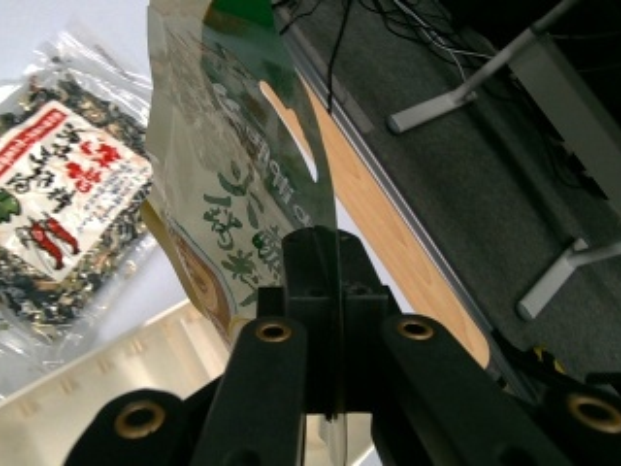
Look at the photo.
**Question:** Tell me the distance between pixel (464, 138) and pixel (424, 331). (in cm) Tell me briefly.
**Answer:** In the real scene, pixel (464, 138) and pixel (424, 331) are separated by 173 cm, point to point.

**Question:** Tell me the distance between pixel (391, 331) and pixel (274, 373). (in cm) Tell me briefly.
**Answer:** In the real scene, pixel (391, 331) and pixel (274, 373) are separated by 2 cm, point to point.

**Question:** Tell me the distance between pixel (127, 305) and pixel (348, 35). (in cm) Tell me briefly.
**Answer:** In the real scene, pixel (127, 305) and pixel (348, 35) are separated by 152 cm, point to point.

**Question:** Which is closer to where the photo was taken from, pixel (391, 331) or pixel (348, 35)? Tell me briefly.
**Answer:** Of pixel (391, 331) and pixel (348, 35), the camera is closer to pixel (391, 331).

